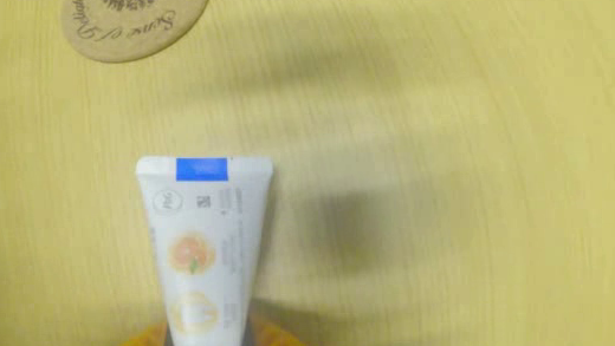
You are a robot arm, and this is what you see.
Estimate, in the real 3D scene, the distance from the spot at x=371, y=328 to the spot at x=455, y=53.
0.153 meters

Estimate, in the real 3D scene, the distance from the spot at x=295, y=312 to the spot at x=177, y=129.
0.108 meters

Estimate, in the real 3D scene, the distance from the spot at x=311, y=38 to the spot at x=13, y=292.
0.216 meters

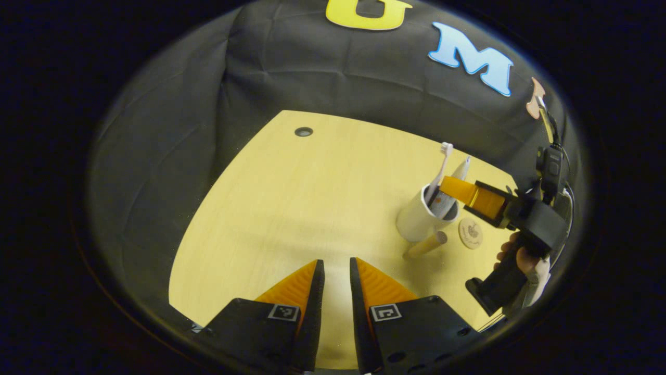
Estimate, in the real 3D scene, the distance from the spot at x=358, y=171 to the spot at x=341, y=178.
0.054 meters

Estimate, in the real 3D scene, the distance from the spot at x=372, y=214 to the spot at x=228, y=135.
0.910 meters

Estimate, in the real 3D scene, the distance from the spot at x=247, y=245 to the spot at x=372, y=279.
0.247 meters

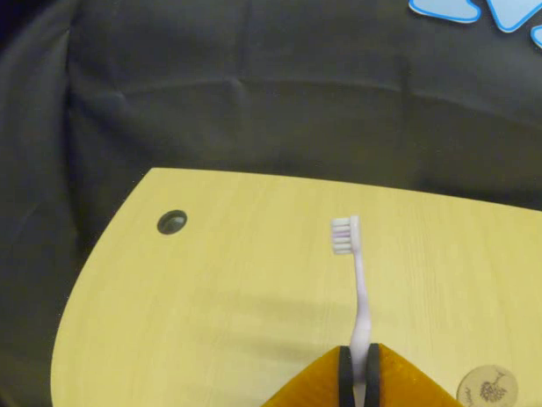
Estimate, in the real 3D scene, the distance from the spot at x=516, y=83 to the spot at x=276, y=194.
0.515 meters

Estimate, in the real 3D scene, the distance from the spot at x=541, y=266 to the spot at x=451, y=319.
0.238 meters

Estimate, in the real 3D scene, the distance from the spot at x=390, y=233 to the spot at x=384, y=188.
0.123 meters

